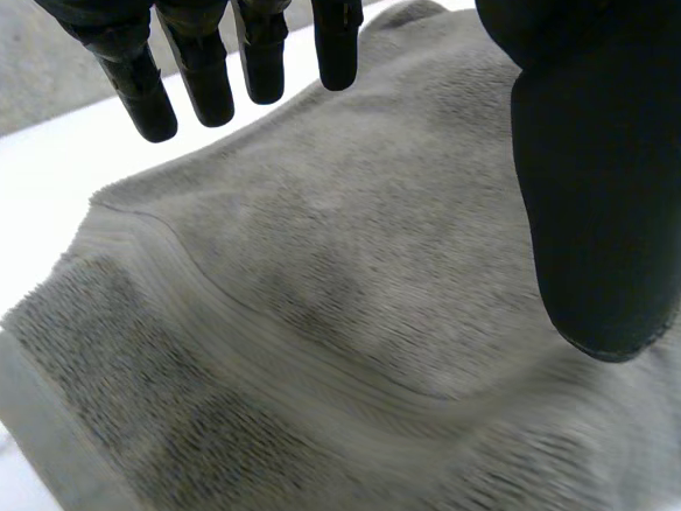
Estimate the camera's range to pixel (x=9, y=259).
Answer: 34.5 centimetres
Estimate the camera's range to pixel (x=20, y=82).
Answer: 61.0 centimetres
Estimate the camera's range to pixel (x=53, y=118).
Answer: 64.2 centimetres
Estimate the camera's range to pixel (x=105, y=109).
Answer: 62.6 centimetres
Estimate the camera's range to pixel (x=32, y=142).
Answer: 57.1 centimetres
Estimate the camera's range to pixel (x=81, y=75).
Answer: 64.2 centimetres
